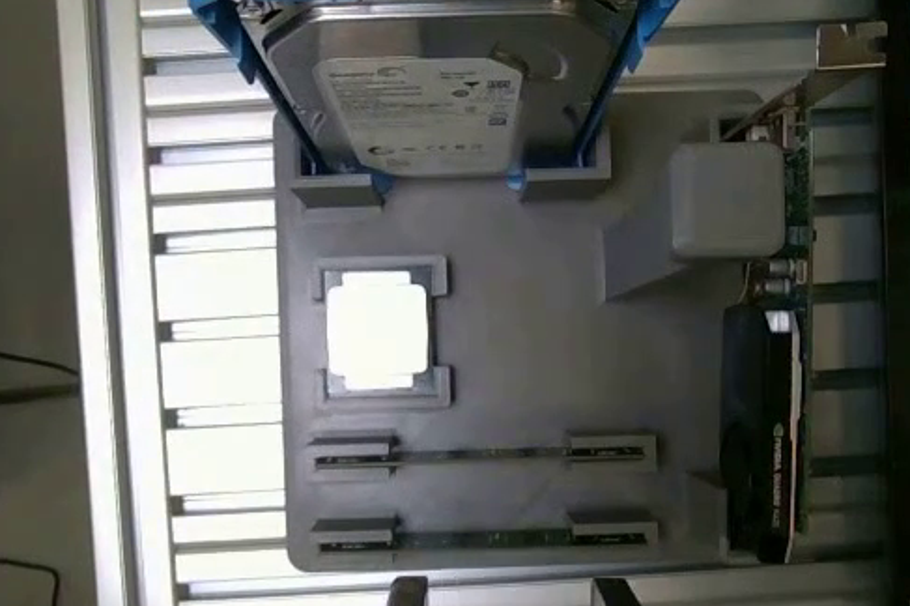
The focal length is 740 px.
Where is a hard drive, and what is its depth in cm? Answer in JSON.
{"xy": [428, 88], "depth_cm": 22.3}
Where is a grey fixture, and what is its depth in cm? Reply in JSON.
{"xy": [608, 389], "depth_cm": 32.3}
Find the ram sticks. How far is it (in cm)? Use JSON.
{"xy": [486, 453], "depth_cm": 32.5}
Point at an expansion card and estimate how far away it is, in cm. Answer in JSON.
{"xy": [765, 464], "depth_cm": 25.7}
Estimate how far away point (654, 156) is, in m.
0.323
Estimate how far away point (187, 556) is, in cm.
33.5
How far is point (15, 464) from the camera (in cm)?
117.9
